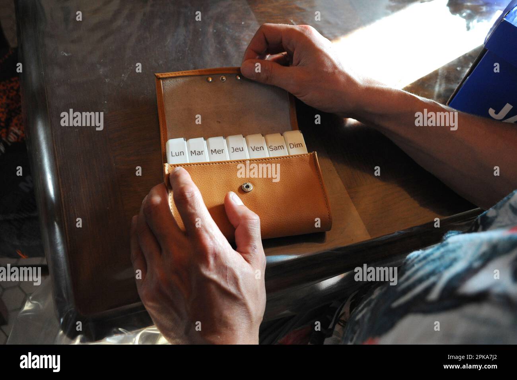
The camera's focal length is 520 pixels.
Prompt: How far from the leather pill case @ (x=249, y=179) is point (x=212, y=178)? Reply in plain English.
Response: Straight line: 0.031 metres.

Prompt: Does the leather pill case sit beyond the 0.2 metres mark from the camera?
Response: yep

Prompt: From this vantage point, how far off is point (x=190, y=193)? Reply in plain English.
Response: 0.400 metres.

Prompt: Find the depth of point (x=212, y=178). Reply in plain English.
Response: Close to 0.435 metres.

Prompt: Determine the distance from point (x=458, y=130) to point (x=190, y=193). Reply in plain English.
Response: 0.257 metres

